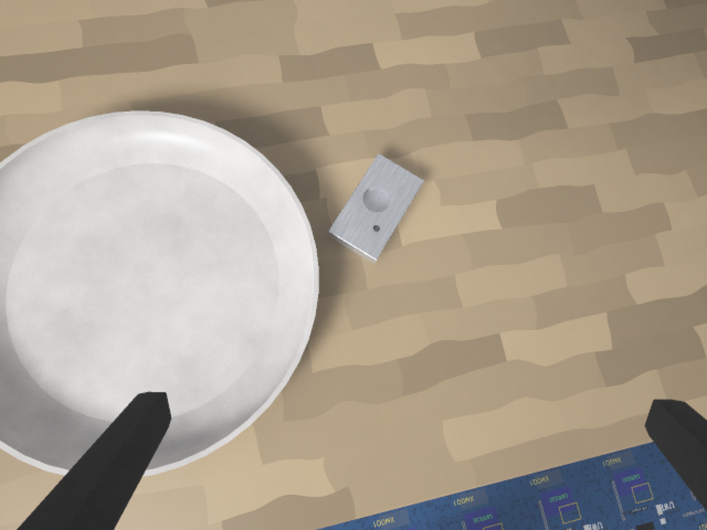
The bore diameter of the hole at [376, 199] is 21 mm.
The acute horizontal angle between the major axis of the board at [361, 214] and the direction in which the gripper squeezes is 60°.
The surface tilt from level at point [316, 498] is 0°.
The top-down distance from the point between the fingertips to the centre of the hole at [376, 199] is 133 mm.
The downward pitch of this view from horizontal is 77°.
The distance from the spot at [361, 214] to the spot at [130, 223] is 174 mm.
